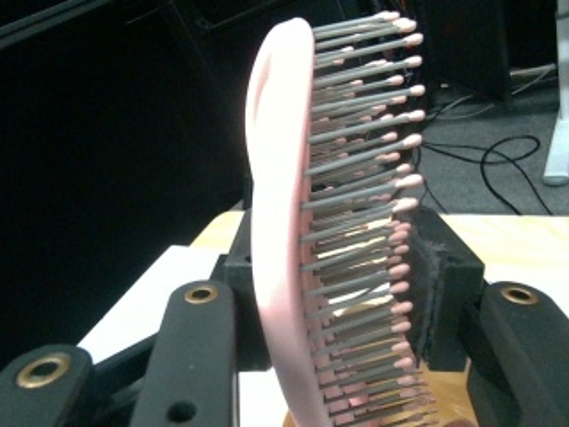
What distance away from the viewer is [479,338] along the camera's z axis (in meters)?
0.070

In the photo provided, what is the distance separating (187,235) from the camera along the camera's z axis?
1397mm

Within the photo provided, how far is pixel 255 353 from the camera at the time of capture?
0.263ft

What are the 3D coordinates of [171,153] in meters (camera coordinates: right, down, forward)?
(-0.380, -0.201, 1.319)

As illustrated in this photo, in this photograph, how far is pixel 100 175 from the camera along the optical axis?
3.724ft

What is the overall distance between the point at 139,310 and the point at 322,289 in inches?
16.31

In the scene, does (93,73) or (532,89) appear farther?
(532,89)

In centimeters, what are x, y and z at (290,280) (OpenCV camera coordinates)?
(0.1, 1.2, 7.1)

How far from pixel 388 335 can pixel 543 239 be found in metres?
0.296

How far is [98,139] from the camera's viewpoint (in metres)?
1.124

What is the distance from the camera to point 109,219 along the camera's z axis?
1.166 metres

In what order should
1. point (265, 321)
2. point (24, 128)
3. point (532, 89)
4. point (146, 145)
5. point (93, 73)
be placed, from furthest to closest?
1. point (532, 89)
2. point (146, 145)
3. point (93, 73)
4. point (24, 128)
5. point (265, 321)

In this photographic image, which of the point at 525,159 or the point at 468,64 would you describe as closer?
the point at 525,159

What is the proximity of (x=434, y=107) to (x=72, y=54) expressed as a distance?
5.029ft

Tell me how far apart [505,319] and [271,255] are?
0.042 metres

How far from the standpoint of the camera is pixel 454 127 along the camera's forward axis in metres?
1.648

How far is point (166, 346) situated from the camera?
0.061m

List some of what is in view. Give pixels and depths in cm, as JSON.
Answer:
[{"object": "pink hairbrush", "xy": [296, 221], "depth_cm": 7.1}]
